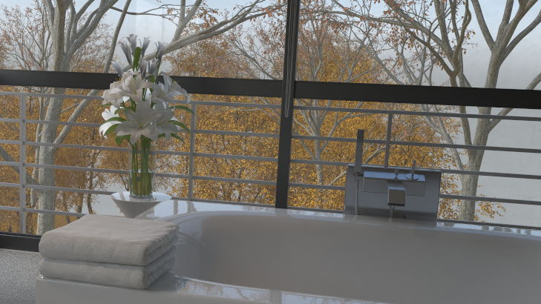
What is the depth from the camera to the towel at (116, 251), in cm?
190.7
